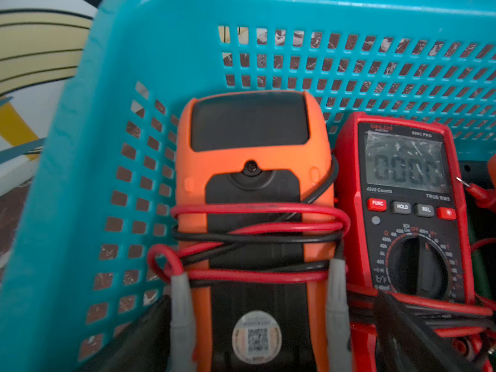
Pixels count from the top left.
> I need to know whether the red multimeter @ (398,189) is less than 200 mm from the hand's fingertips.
Yep.
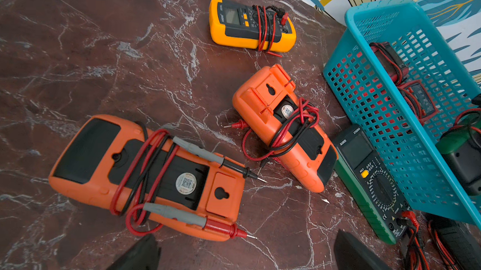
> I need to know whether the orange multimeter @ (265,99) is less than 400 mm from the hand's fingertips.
Yep.
